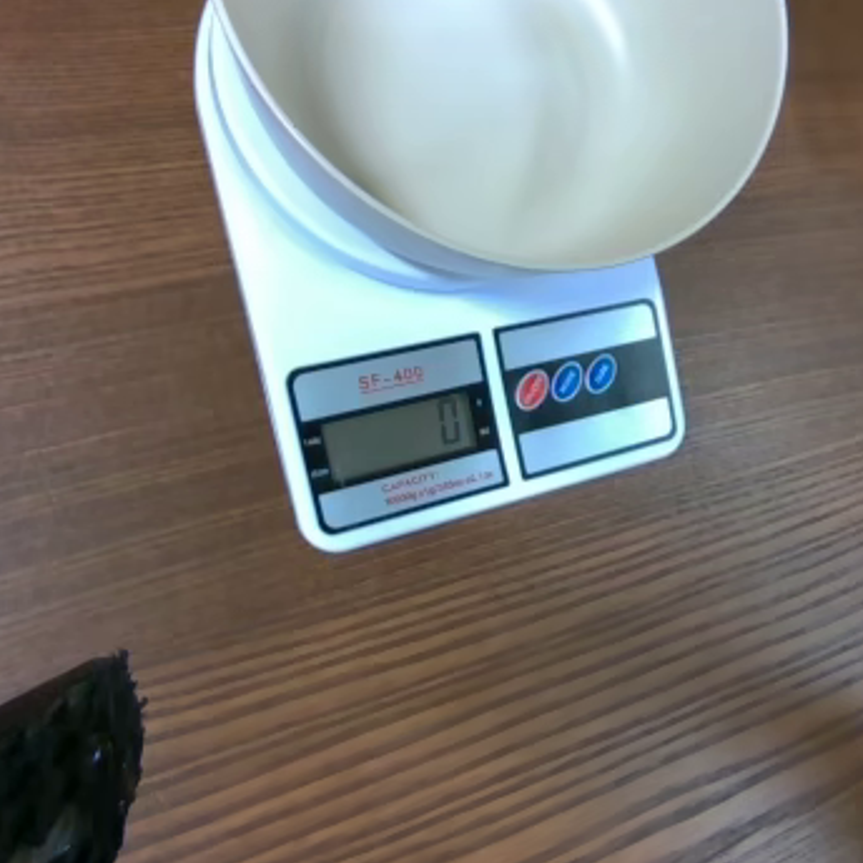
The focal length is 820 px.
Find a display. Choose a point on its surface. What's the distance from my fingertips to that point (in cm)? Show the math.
Where the fingertips would meet: at (528, 709), depth ≈ 9.5 cm
Display: at (392, 440), depth ≈ 27.5 cm
Ahead = object depth − fingertip depth = 27.5 − 9.5 = 18.0 cm
Right of the fingertips ≈ -4.8 cm
Down from the fingertips ≈ -2.7 cm
Total distance = √(ahead² + right² + down²) = √(18.0² + (-4.8)² + (-2.7)²) = 18.8 cm
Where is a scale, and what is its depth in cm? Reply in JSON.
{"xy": [470, 392], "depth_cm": 28.5}
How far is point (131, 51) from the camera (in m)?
0.273
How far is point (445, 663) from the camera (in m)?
0.293
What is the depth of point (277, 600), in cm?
27.4
